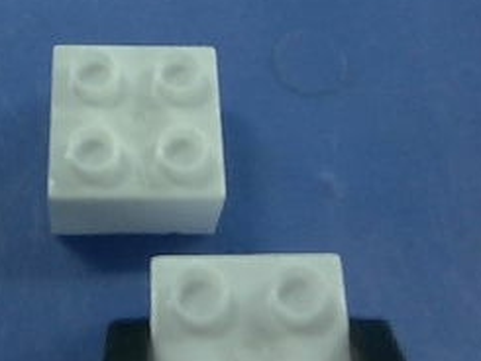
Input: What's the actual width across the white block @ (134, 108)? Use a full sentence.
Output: Width-wise, the white block @ (134, 108) comes in at 3.2 cm.
